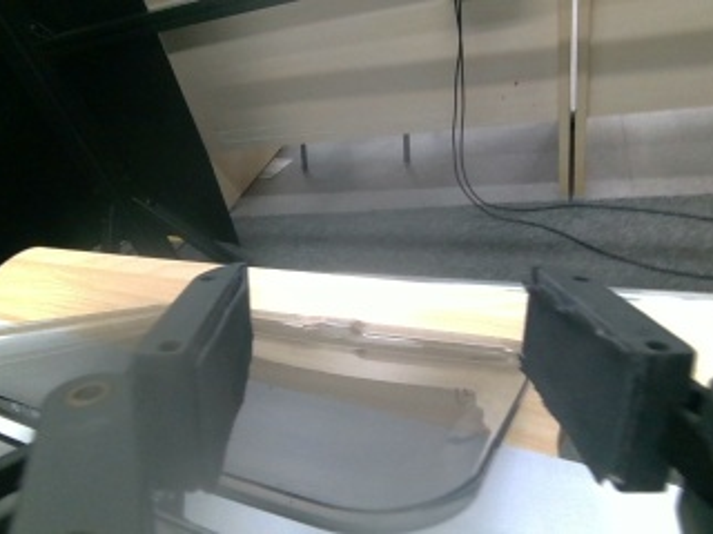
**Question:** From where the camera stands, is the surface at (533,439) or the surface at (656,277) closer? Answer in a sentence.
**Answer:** For the surface at (533,439) versus the surface at (656,277), closer to the camera is the surface at (533,439).

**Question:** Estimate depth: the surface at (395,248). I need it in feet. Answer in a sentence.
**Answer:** The estimated depth of the surface at (395,248) from the camera is 4.6ft.

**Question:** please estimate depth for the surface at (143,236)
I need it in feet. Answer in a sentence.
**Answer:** The distance between the camera and the surface at (143,236) comes out to 4.8ft.

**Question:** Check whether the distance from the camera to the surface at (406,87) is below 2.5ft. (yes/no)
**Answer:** no

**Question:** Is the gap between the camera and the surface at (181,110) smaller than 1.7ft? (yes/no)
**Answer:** no

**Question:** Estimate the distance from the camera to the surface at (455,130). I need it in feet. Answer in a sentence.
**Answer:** Judging by eye, the surface at (455,130) is 4.2ft from the camera.

